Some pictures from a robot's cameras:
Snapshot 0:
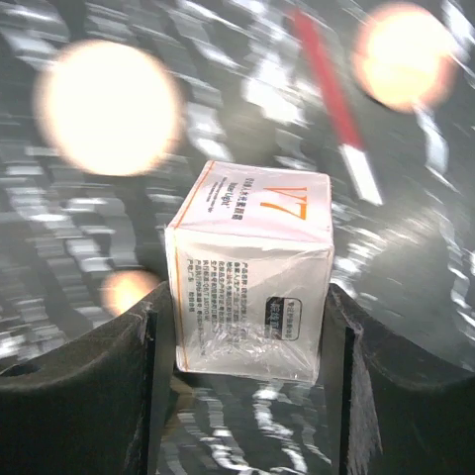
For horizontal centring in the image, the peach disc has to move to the right.
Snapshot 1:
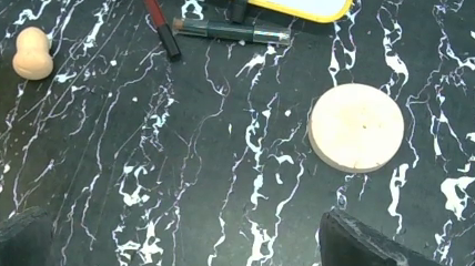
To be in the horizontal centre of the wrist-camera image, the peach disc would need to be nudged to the left.
